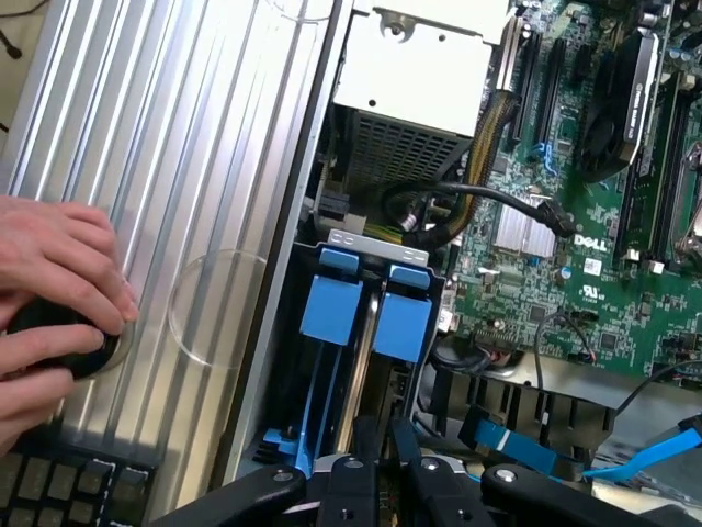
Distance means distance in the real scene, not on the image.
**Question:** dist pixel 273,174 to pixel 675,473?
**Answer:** The vector from pixel 273,174 to pixel 675,473 has a length of 0.348 m.

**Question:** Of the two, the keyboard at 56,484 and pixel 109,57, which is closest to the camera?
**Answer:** In the comparison between the keyboard at 56,484 and pixel 109,57, the closer to the camera is the keyboard at 56,484.

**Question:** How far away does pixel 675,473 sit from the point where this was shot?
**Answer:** From the viewpoint of this photo, pixel 675,473 is 0.268 m away.

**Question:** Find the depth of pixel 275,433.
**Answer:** The image puts pixel 275,433 at a depth of 0.217 m.

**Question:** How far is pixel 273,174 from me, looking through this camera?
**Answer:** The z-distance from the camera to pixel 273,174 is 0.354 m.

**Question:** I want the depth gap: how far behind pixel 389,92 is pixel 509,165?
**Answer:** Behind pixel 389,92, at a greater camera distance, sits pixel 509,165, by 0.153 m.

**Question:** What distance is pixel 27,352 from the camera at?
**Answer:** Pixel 27,352 sits 0.246 m from the camera.

